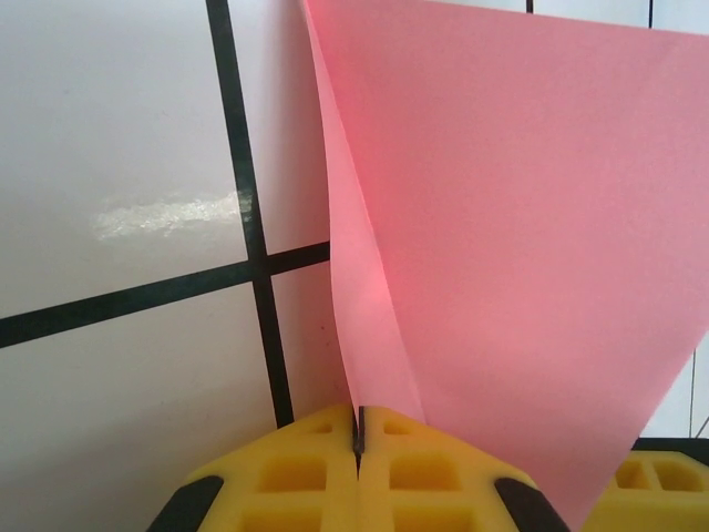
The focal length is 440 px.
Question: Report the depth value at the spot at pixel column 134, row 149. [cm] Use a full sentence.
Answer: The distance from the camera to the spot at pixel column 134, row 149 is 6.8 cm.

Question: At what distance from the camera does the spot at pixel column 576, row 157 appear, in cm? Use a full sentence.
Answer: The spot at pixel column 576, row 157 is at a depth of 9.6 cm.

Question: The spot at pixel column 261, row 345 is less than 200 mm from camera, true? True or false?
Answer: True.

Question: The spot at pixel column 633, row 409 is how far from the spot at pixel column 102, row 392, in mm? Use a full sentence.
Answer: The real-world distance between the spot at pixel column 102, row 392 and the spot at pixel column 633, row 409 is approximately 123 mm.

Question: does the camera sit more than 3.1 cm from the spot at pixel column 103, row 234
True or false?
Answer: True.

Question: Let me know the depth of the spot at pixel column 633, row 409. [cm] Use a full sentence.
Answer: Along the camera's viewing axis, the spot at pixel column 633, row 409 is 11.3 cm out.

